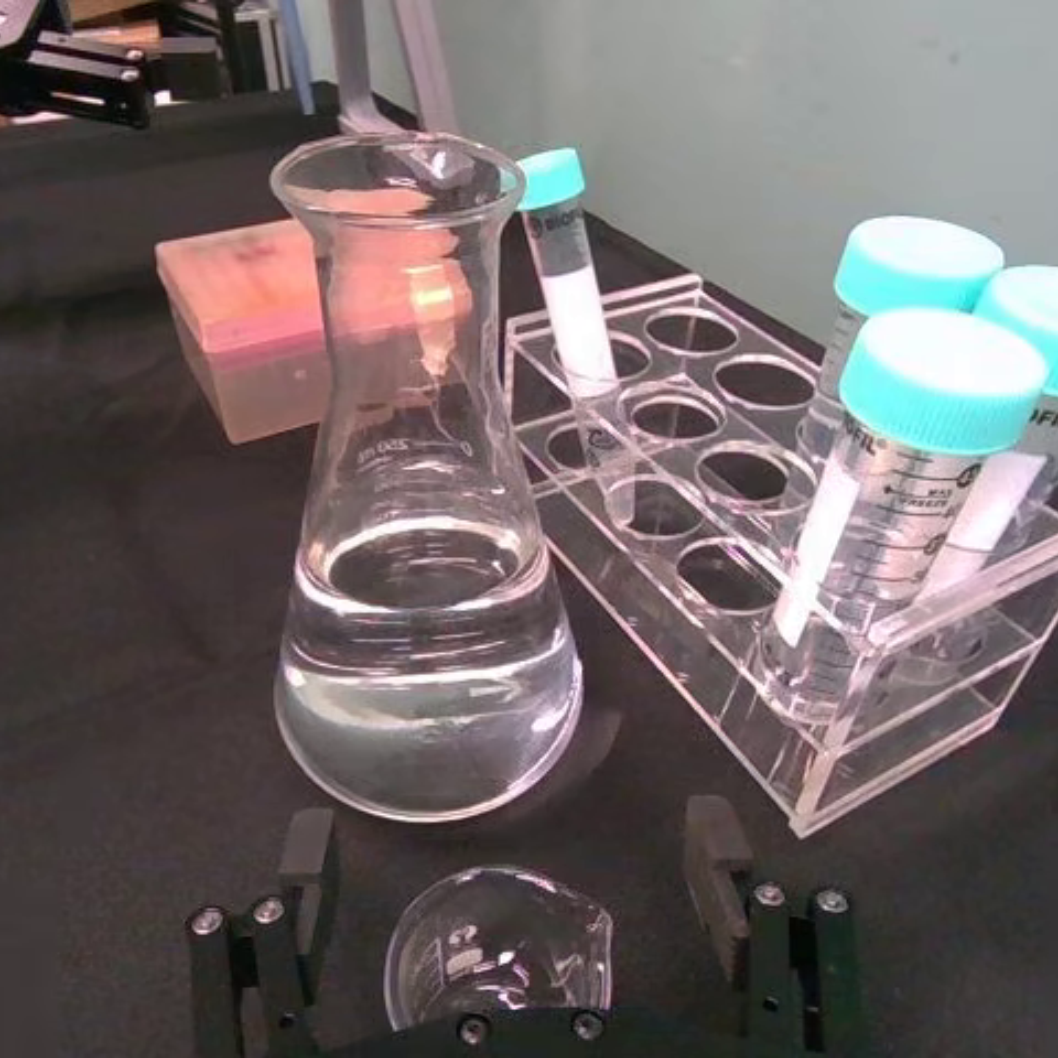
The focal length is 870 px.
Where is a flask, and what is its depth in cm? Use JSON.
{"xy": [428, 552], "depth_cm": 18.3}
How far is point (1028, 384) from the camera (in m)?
0.151
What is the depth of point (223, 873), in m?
0.210
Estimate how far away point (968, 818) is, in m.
0.220
